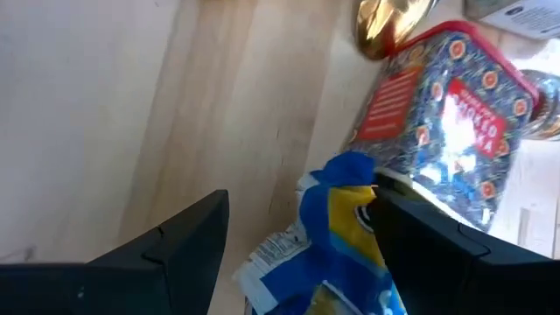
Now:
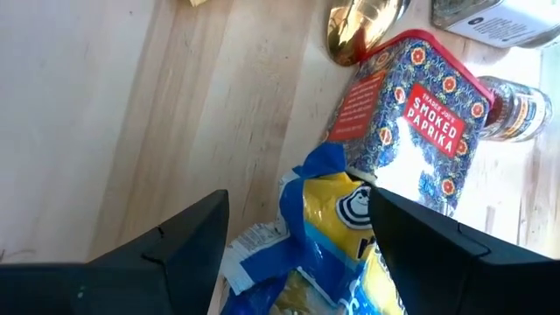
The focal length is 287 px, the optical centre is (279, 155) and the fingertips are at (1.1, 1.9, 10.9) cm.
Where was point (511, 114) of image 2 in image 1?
[555, 110]
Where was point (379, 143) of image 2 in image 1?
[416, 143]
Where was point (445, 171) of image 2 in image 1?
[485, 173]
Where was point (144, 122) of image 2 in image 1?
[170, 119]
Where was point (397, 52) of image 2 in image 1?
[434, 45]
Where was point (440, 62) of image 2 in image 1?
[481, 56]
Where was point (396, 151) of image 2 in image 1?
[434, 152]
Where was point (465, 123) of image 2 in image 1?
[507, 121]
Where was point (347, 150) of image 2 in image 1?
[380, 151]
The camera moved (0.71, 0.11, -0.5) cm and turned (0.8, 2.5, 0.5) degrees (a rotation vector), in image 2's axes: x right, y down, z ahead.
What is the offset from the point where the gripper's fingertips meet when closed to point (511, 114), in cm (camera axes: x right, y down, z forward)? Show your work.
In image 1: (555, 110)
Lens distortion: small
With the camera's turn undone = (555, 110) rotated by (-0.8, -2.5, -0.5) degrees = (531, 114)
Disparity in x = 531 - 511 = 20 px
Pixels from centre = 531 - 279 = 252 px
Depth = (focal length * move right - pixels from centre * move ahead) / disparity = (287 * 0.71 - 252 * (-0.5)) / 20 = (203.77 - (-126)) / 20 = 329.77 / 20 = 16.5 cm
Right of the camera ≈ 13.6 cm
Down from the camera ≈ -2.4 cm
From the fingertips = (right, down, depth) - fingertips = (13.6, -2.4, 16.5) - (1.1, 1.9, 10.9) = (12.5, -4.3, 5.6) cm
Between the fingers? no
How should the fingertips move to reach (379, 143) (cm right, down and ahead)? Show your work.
In image 1: (416, 143)
Lens distortion: small
With the camera's turn undone = (416, 143) rotated by (-0.8, -2.5, -0.5) degrees = (401, 146)
Disparity in x = 401 - 379 = 22 px
Pixels from centre = 401 - 279 = 122 px
Depth = (focal length * move right - pixels from centre * move ahead) / disparity = (287 * 0.71 - 122 * (-0.5)) / 22 = (203.77 - (-61)) / 22 = 264.77 / 22 = 12.0 cm
Right of the camera = (x - centre x) * depth / focal length = (379 - 279) * 12.0 / 287 = 4.2 cm
Down from the camera = (y - centre y) * depth / focal length = (143 - 155) * 12.0 / 287 = -0.5 cm
From the fingertips = (right, down, depth) - fingertips = (4.2, -0.5, 12.0) - (1.1, 1.9, 10.9) = (3.1, -2.4, 1.1) cm
Between the fingers? no
